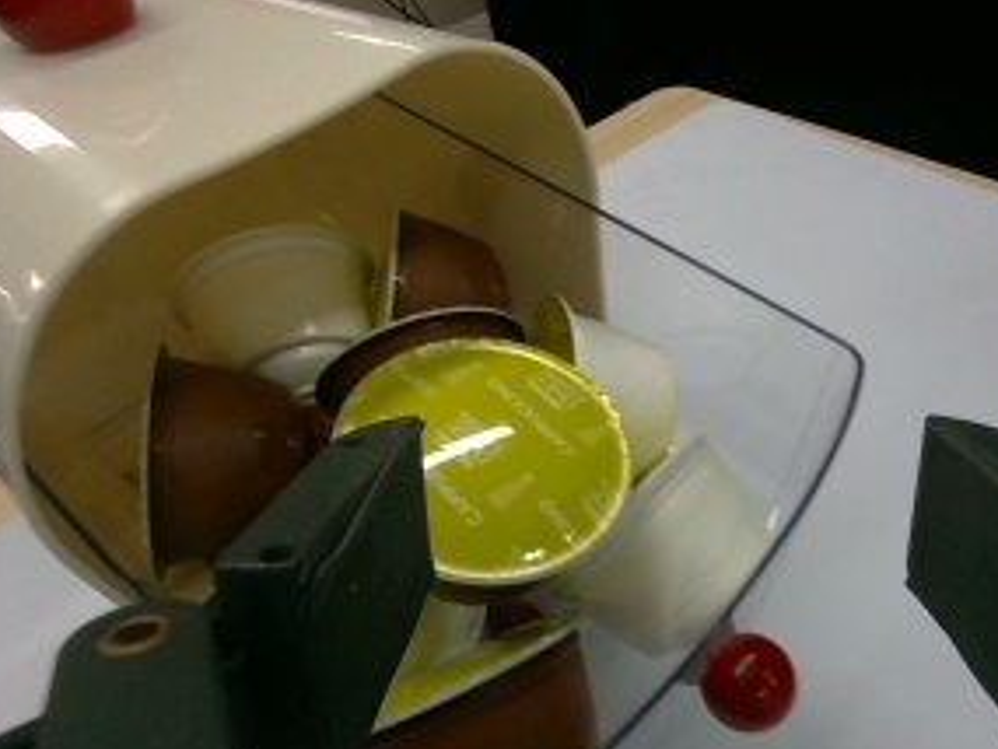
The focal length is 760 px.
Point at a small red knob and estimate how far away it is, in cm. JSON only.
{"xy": [747, 680], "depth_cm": 13.1}
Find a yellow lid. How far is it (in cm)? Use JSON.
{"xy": [506, 453], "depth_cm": 13.6}
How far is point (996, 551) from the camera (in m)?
0.081
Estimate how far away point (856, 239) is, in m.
0.438
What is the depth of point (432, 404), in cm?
13.8
